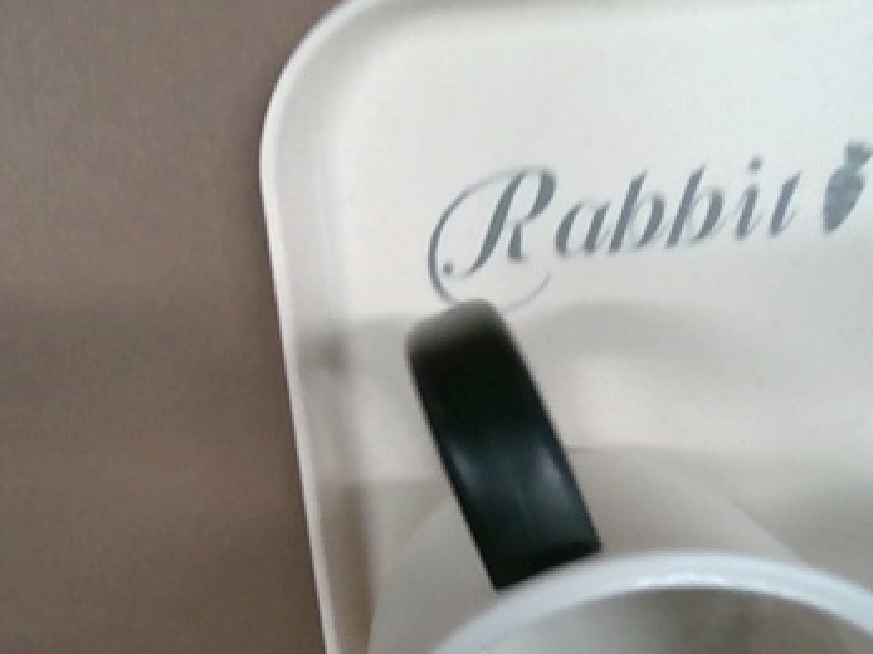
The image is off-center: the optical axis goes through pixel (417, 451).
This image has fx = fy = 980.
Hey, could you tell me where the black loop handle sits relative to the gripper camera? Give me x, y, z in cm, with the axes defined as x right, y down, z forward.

(1.0, -0.1, 12.2)

